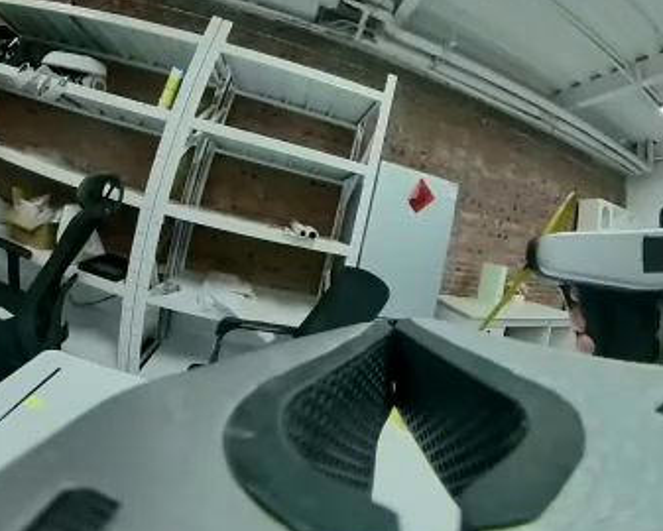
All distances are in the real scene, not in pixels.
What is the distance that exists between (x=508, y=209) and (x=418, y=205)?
4.668 feet

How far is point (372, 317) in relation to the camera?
0.908 metres

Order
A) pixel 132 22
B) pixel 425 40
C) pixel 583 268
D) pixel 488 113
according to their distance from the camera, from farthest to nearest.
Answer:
pixel 488 113 > pixel 425 40 > pixel 132 22 > pixel 583 268

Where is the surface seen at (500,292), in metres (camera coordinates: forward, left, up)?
(2.109, -1.272, -0.262)

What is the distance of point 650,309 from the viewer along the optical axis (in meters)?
0.120

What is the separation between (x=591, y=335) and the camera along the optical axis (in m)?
0.149

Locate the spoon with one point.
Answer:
(512,294)

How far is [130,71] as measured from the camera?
166.4 cm

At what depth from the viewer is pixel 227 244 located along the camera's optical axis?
1.990 metres

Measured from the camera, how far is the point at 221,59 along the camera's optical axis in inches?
59.39

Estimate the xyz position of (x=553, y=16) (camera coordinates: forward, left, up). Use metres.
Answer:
(1.217, -1.543, 1.666)

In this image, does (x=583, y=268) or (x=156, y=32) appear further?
(x=156, y=32)

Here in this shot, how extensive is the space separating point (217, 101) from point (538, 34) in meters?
2.481

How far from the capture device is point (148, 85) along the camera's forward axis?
1715 millimetres

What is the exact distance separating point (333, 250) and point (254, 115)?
115.7 centimetres

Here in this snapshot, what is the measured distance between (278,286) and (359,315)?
120.4 cm

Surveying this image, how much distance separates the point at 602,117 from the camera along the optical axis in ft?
7.194

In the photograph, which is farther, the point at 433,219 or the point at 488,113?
the point at 488,113
